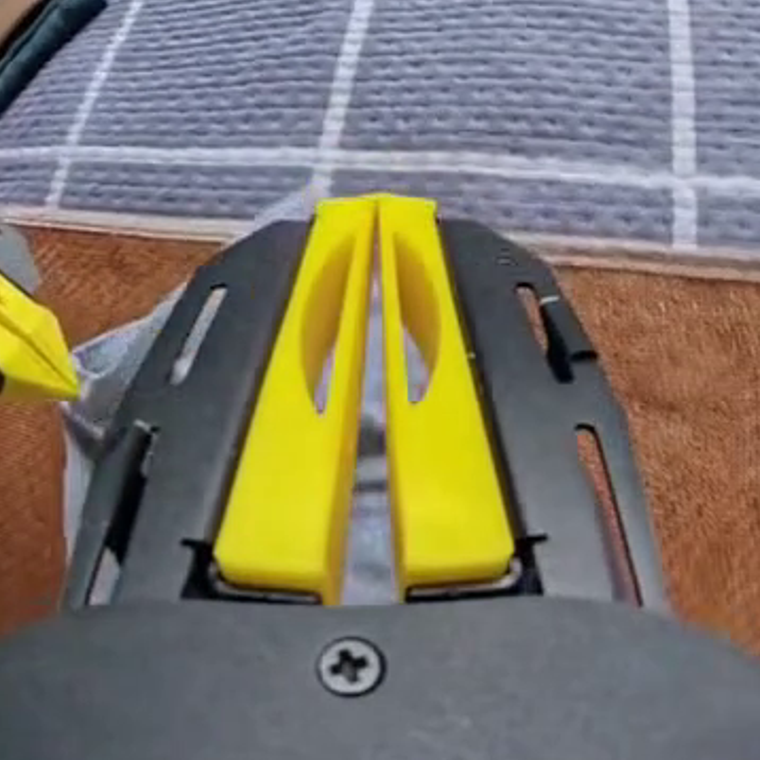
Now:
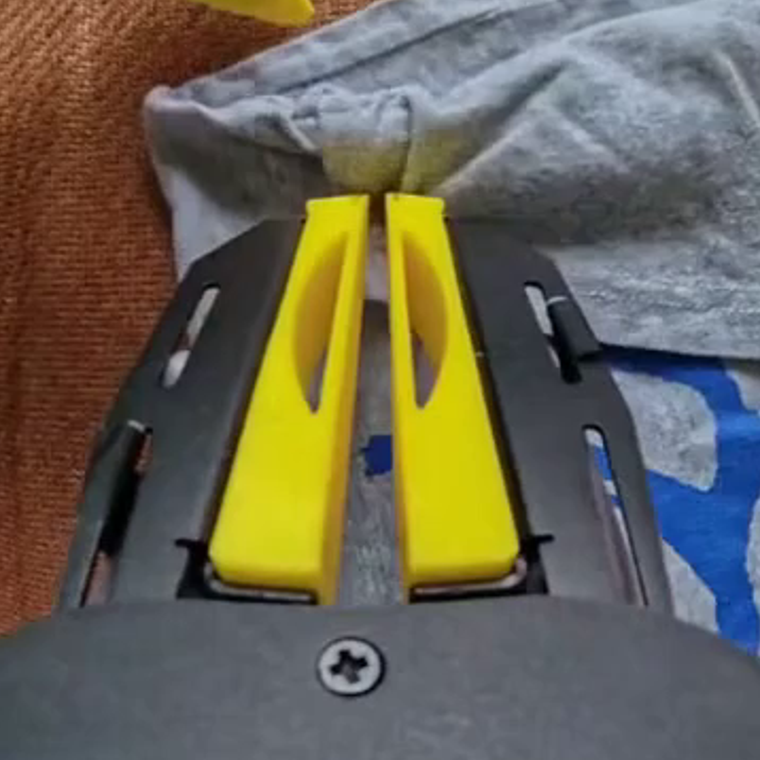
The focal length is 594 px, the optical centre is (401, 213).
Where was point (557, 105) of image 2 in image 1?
hidden
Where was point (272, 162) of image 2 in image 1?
hidden
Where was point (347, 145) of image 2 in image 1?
hidden
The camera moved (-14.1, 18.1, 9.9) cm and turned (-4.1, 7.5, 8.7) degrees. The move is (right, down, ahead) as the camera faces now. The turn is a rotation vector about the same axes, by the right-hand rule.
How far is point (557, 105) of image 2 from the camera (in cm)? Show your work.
Same point in image 1: hidden, so can't triangulate
Estimated depth ≈ 19.3 cm
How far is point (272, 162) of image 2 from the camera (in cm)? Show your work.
Same point in image 1: hidden, so can't triangulate
Estimated depth ≈ 21.3 cm
